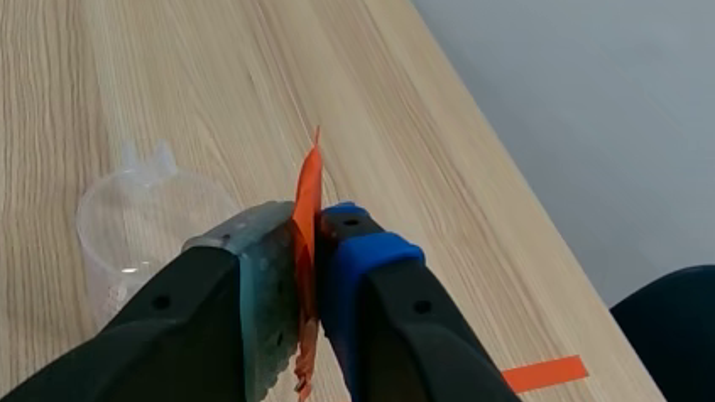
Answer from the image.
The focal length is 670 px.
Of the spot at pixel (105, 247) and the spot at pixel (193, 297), the spot at pixel (105, 247) is lower.
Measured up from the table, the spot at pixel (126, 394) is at 32.9 centimetres.
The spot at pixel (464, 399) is 34.1 centimetres above the table.
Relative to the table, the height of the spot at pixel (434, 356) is 33.7 centimetres.
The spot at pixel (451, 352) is 33.8 centimetres above the table.
